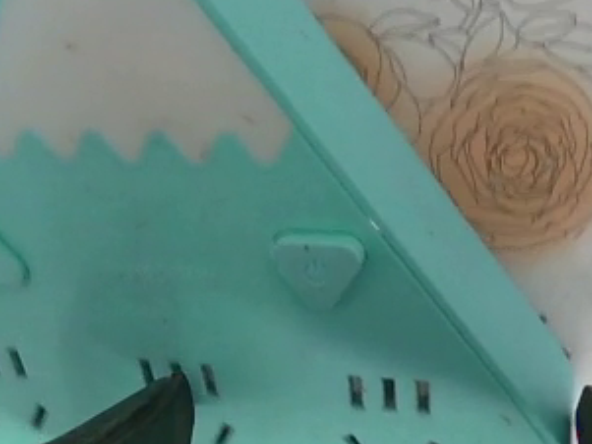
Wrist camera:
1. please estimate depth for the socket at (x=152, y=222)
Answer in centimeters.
~13.4 cm
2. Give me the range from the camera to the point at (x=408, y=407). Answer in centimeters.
~13.1 cm
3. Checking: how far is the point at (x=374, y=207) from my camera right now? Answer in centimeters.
~11.9 cm
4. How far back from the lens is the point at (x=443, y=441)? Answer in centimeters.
~13.1 cm
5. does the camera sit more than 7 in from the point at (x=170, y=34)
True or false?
false
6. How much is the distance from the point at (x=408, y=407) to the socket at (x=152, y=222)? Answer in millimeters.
~54 mm
